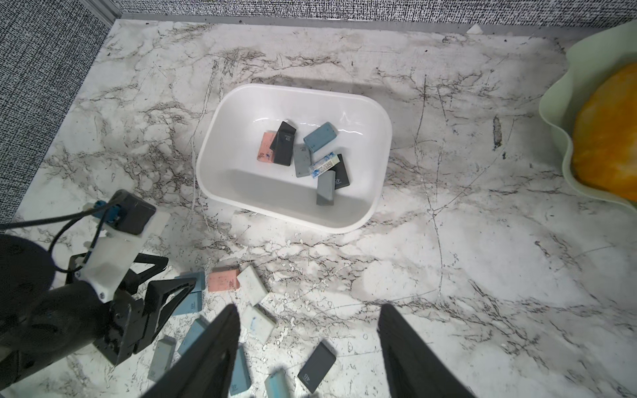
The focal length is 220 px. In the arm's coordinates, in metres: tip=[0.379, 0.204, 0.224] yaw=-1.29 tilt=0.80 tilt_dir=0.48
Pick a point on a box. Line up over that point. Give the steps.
Box: pixel (207, 162)
Spot straight below the gripper: (343, 287)
Error right in the image ≈ -0.183 m
Error up in the image ≈ 0.155 m
Image right, in the arm's axes = (cos(yaw), sin(yaw)) = (cos(-1.29), sin(-1.29)) = (0.277, -0.961)
Image up, in the arm's axes = (-sin(yaw), cos(yaw)) = (0.961, 0.277)
Move = error right × image right + error up × image up = -0.183 × (0.277, -0.961) + 0.155 × (0.961, 0.277) = (0.098, 0.219) m
Target = tip + move = (0.379, 0.204) + (0.098, 0.219) = (0.477, 0.423) m
Distance to move = √(0.098² + 0.219²) = 0.240 m
Already lined up (within 0.02 m)? 0.240 ≥ 0.02, so no
